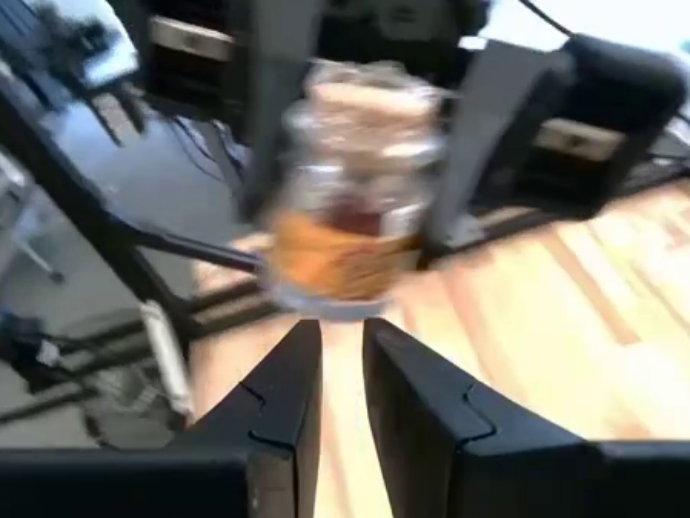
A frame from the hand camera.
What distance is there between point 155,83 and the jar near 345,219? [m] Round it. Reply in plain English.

The 3D distance between point 155,83 and the jar near 345,219 comes to 0.11 meters.

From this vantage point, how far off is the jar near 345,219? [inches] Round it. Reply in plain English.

Seen from the camera, the jar near 345,219 lies at a depth of 5 inches.

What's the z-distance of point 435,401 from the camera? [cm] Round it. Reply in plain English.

Relative to the camera, point 435,401 sits at a depth of 7 centimeters.

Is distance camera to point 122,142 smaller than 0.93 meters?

No

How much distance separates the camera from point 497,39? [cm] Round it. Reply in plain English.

The distance between the lens and point 497,39 is 16 centimeters.

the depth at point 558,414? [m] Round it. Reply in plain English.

From where the picture was taken, point 558,414 is about 0.53 meters away.

